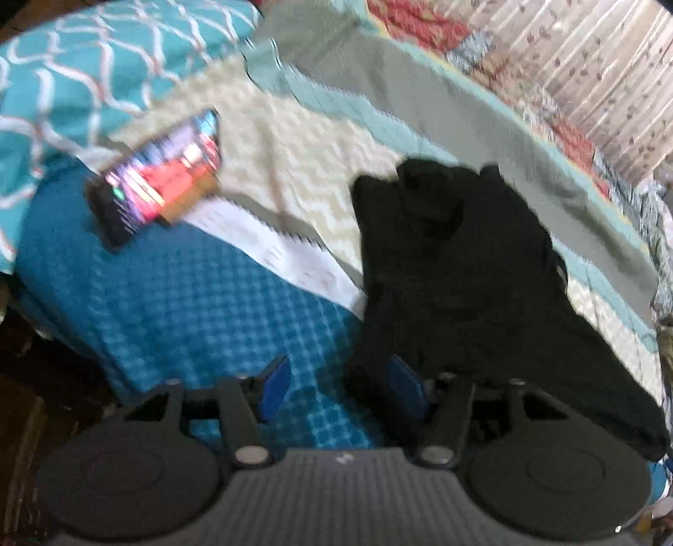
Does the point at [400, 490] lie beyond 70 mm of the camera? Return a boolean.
false
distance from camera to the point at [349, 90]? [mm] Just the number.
497
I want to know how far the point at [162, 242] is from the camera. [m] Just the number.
0.259
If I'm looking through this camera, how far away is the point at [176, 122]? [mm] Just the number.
330
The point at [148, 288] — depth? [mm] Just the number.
234
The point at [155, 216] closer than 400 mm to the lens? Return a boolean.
true
